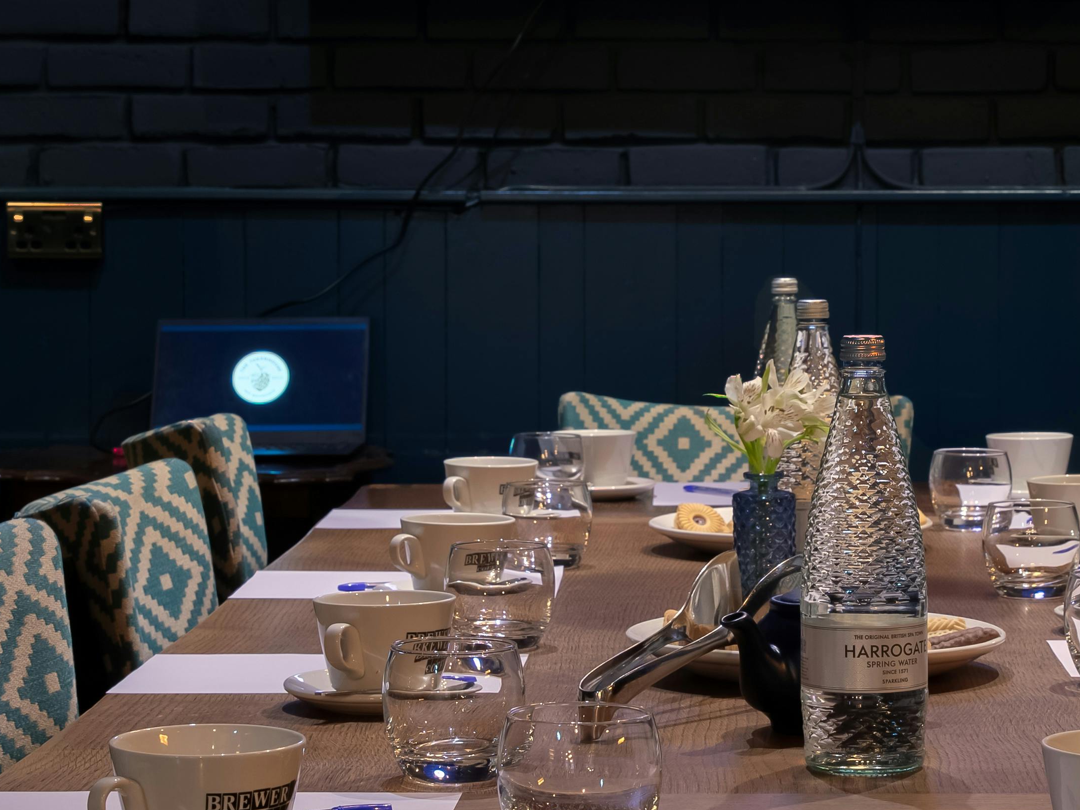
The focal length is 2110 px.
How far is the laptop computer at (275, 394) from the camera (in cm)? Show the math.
Edge pixels: (153, 386), (367, 386)
Real size ~ 35.9 cm
Size in pixels = 367 - 153 = 214 px
Distance from the camera = focal length * real size / size in pixels = 2110 * 35.9 / 214 = 354.0 cm
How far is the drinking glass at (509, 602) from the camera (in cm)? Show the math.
Edge pixels: (444, 584), (559, 584)
Real size ~ 9.8 cm
Size in pixels = 559 - 444 = 115 px
Distance from the camera = focal length * real size / size in pixels = 2110 * 9.8 / 115 = 179.8 cm
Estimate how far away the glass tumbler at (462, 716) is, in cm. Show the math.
Edge pixels: (454, 632), (454, 782)
Real size ~ 9.8 cm
Size in pixels = 782 - 632 = 150 px
Distance from the camera = focal length * real size / size in pixels = 2110 * 9.8 / 150 = 137.9 cm
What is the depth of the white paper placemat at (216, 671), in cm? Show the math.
Edge pixels: (134, 668), (320, 668)
Real size ~ 15.0 cm
Size in pixels = 320 - 134 = 186 px
Distance from the camera = focal length * real size / size in pixels = 2110 * 15.0 / 186 = 170.2 cm
